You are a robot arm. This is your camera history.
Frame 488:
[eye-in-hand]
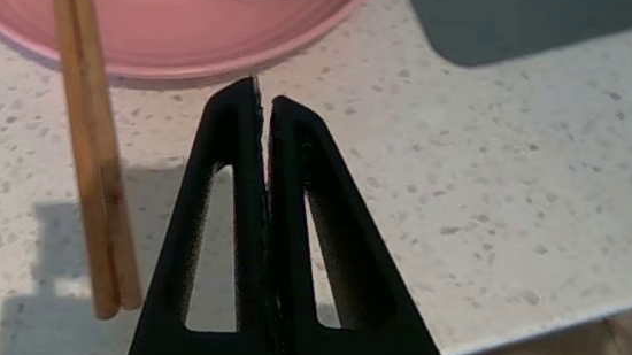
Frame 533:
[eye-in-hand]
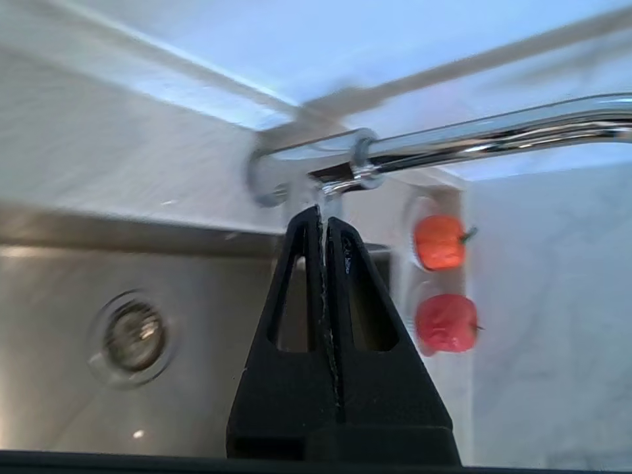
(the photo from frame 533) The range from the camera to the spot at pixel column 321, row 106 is 379 mm.
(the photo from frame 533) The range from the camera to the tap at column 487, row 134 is 290 mm.
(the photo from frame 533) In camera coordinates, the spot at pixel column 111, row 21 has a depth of 243 mm.
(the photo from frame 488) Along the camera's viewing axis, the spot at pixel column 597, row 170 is 302 mm out.
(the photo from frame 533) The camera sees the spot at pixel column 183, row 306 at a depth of 537 mm.
